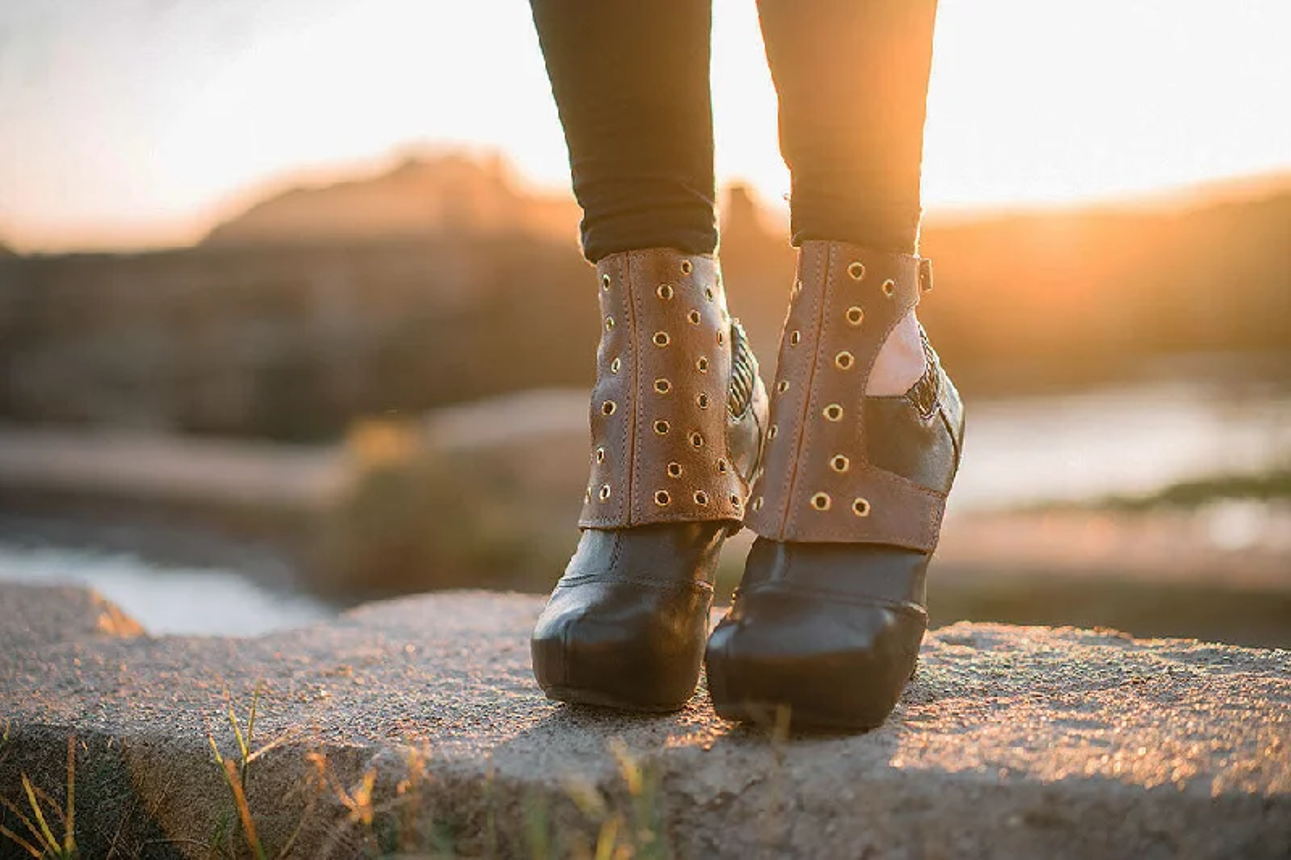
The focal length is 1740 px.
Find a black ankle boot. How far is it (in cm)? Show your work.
Pixel: (841, 509)
Edge pixels: (807, 726), (875, 252)
Size in pixels = √((875 − 807)² + (726 − 252)²) = 479 px
True size ≈ 22.5 cm
Distance = focal length × true size / size in pixels = 1740 × 22.5 / 479 = 81.7 cm
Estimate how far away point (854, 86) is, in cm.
79.8
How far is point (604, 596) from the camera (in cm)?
83.6
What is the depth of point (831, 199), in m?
0.818
